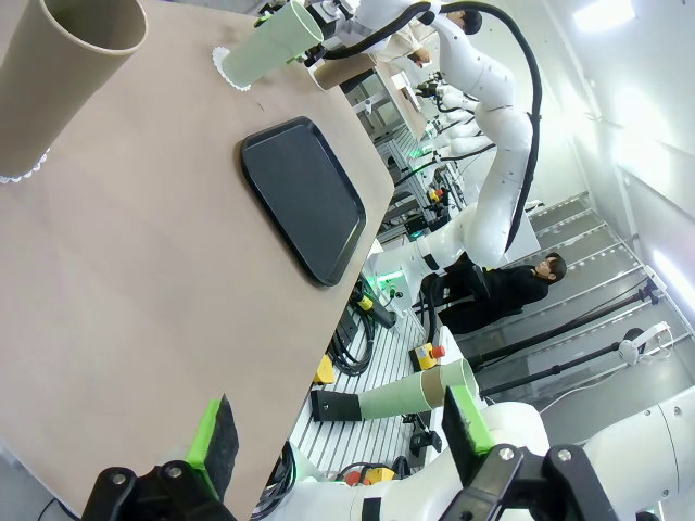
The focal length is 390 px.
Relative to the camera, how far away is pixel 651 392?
238.2 centimetres

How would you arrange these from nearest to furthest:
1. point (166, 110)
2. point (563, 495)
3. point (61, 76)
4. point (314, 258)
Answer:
1. point (563, 495)
2. point (61, 76)
3. point (166, 110)
4. point (314, 258)

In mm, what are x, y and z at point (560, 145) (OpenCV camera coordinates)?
(2959, -1628, 4683)

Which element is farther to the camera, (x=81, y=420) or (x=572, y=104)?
(x=572, y=104)

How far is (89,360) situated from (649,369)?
12.014 feet

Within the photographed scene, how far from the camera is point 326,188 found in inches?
29.45

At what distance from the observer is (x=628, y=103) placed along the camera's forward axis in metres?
2.841

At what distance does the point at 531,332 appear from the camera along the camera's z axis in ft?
12.546

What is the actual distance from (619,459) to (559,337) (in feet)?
11.881

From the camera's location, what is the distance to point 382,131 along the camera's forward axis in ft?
9.287

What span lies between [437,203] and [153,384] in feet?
7.833

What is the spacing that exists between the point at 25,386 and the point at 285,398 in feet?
0.937

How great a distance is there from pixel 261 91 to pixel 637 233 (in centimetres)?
459.5

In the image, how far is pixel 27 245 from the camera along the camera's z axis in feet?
0.754

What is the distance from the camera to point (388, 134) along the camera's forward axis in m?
2.720

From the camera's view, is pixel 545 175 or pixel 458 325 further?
pixel 545 175

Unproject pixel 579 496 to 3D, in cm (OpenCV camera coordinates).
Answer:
(5.7, 5.6, 7.1)

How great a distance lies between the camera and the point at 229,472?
0.114m

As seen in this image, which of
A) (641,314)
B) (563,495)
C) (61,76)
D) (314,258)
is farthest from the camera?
(641,314)

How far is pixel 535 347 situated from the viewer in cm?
349.9

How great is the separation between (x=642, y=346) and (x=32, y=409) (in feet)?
5.435

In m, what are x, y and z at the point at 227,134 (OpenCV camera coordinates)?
(-0.169, -0.186, 0.524)
